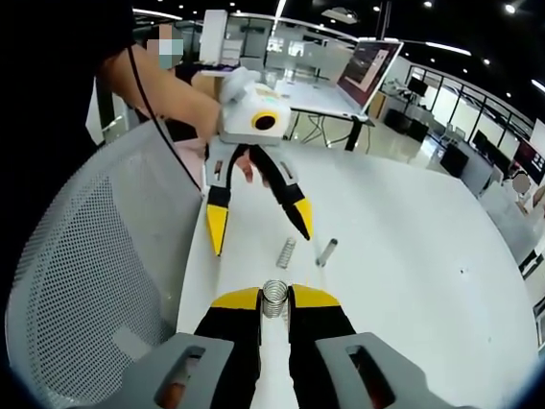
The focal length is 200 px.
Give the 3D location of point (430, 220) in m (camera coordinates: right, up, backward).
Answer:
(0.440, -0.047, -0.442)

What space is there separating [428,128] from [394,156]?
7.791ft

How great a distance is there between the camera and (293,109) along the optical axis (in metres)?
0.474

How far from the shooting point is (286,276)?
27.9cm

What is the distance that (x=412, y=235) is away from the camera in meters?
0.385

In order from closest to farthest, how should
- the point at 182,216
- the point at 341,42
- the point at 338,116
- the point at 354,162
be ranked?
the point at 182,216 < the point at 338,116 < the point at 354,162 < the point at 341,42

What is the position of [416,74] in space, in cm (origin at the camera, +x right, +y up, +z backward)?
(415.9, 366.8, -379.3)

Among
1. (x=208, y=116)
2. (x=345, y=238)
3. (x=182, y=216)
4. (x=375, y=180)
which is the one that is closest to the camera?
(x=208, y=116)

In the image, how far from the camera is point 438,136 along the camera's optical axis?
380.4cm

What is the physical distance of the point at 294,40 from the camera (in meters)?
3.772

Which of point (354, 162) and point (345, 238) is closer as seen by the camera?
point (345, 238)

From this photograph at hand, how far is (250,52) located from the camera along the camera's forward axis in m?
3.963

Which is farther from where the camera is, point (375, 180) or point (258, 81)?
point (375, 180)

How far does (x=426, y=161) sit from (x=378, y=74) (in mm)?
3930

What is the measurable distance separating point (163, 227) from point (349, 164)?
521 millimetres

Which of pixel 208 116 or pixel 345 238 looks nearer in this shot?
pixel 208 116

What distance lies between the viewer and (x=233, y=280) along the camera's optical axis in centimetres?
26.1

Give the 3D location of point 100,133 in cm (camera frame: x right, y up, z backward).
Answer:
(-188.3, 76.2, -152.8)

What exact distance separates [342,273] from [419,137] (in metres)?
5.278

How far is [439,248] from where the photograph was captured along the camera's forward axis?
36.7 cm

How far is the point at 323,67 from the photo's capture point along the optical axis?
4065 mm

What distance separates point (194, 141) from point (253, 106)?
794mm
